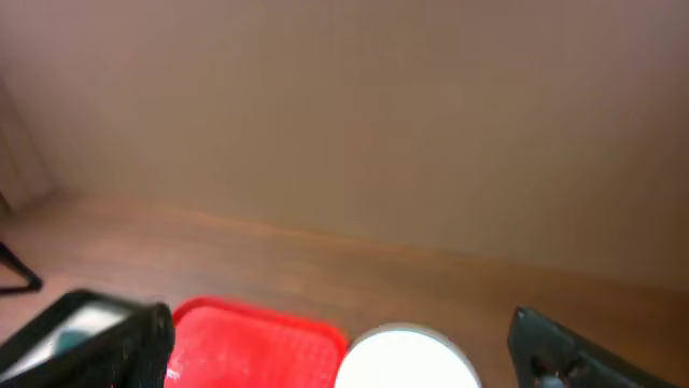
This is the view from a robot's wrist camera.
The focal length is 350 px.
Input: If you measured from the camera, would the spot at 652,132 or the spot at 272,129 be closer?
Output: spot at 652,132
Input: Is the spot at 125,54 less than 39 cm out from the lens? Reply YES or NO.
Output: NO
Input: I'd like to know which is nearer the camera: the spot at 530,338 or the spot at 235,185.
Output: spot at 530,338
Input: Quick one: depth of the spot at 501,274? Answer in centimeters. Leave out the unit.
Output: 65.3
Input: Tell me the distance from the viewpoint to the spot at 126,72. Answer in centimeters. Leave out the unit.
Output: 68.2
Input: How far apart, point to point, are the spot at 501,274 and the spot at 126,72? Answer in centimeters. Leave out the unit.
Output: 82.2
